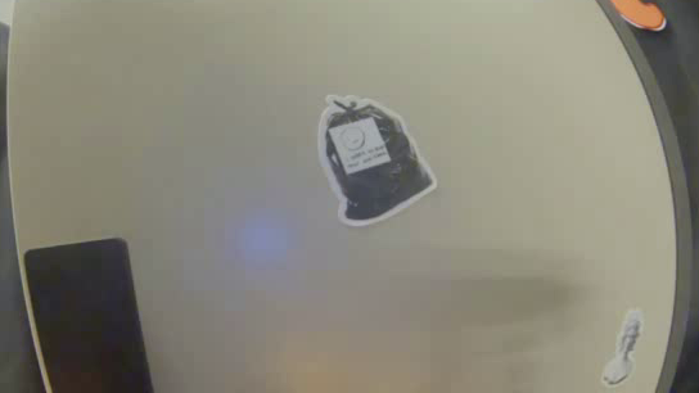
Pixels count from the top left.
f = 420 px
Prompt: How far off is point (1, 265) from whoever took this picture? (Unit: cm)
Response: Approximately 58.5 centimeters

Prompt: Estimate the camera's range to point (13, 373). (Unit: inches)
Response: Approximately 20.8 inches

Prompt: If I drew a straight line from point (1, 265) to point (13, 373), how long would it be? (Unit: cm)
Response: Approximately 24.9 centimeters

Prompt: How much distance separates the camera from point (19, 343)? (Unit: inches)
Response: Approximately 22.4 inches

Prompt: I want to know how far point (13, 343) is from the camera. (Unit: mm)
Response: Approximately 554 millimeters

